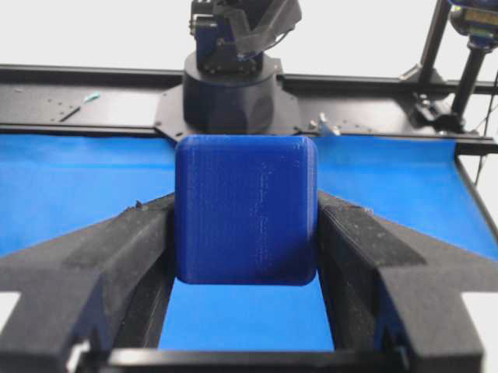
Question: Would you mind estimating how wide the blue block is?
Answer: About 3.9 centimeters.

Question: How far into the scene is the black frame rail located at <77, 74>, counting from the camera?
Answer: About 78.0 centimeters.

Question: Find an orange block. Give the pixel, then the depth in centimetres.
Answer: I can't answer that: there isn't an orange block in the photo.

